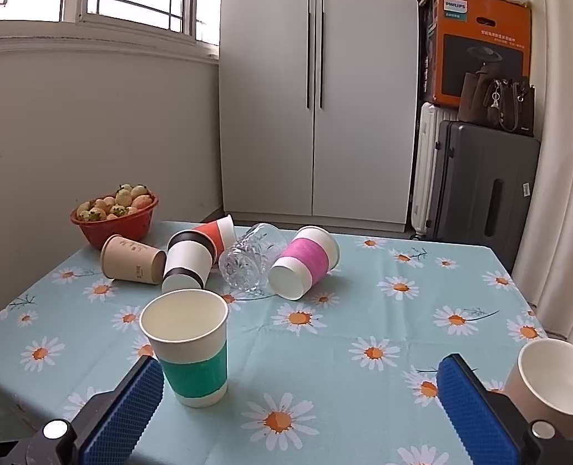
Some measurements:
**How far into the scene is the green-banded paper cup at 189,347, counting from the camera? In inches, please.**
9.4 in

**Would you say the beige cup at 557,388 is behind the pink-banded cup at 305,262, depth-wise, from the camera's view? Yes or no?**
no

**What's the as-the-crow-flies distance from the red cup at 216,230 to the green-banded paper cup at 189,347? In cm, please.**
29.2 cm

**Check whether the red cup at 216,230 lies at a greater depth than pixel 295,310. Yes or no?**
yes

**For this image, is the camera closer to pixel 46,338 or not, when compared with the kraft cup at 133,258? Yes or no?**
yes

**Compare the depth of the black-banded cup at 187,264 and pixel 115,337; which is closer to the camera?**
pixel 115,337

